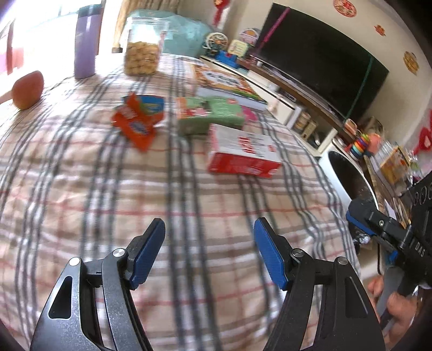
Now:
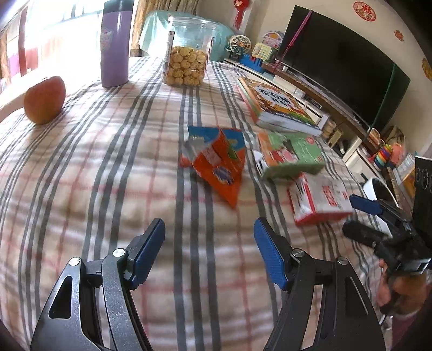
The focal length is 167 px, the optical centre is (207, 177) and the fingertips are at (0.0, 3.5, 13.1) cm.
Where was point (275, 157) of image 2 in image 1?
[187, 113]
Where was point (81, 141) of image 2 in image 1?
[50, 115]
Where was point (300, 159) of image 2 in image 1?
[214, 114]
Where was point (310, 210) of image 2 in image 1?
[213, 152]
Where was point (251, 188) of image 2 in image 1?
[165, 140]
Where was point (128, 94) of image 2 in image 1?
[92, 83]
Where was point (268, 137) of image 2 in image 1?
[186, 100]
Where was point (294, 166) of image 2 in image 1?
[204, 119]
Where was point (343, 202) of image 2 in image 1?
[267, 153]
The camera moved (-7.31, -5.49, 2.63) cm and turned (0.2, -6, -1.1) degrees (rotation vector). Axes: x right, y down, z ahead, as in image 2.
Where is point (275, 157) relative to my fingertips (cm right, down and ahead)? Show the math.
In image 1: (187, 113)
Lens distortion: too large to triangulate
Depth ≈ 16.2 cm
Right of the camera ≈ 7.0 cm
Down from the camera ≈ -2.1 cm
Offset = (right, down, depth) − fingertips = (7.0, -2.1, 16.2) − (0.0, 3.5, 13.1) = (7.0, -5.6, 3.1) cm
Would the fingertips close on that exact spot? no
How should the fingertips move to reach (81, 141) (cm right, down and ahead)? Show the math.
In image 1: (50, 115)
Lens distortion: too large to triangulate
Depth ≈ 15.3 cm
Right of the camera ≈ -14.9 cm
Down from the camera ≈ -4.3 cm
Offset = (right, down, depth) − fingertips = (-14.9, -4.3, 15.3) − (0.0, 3.5, 13.1) = (-14.9, -7.8, 2.2) cm
Would the fingertips close on that exact spot? no
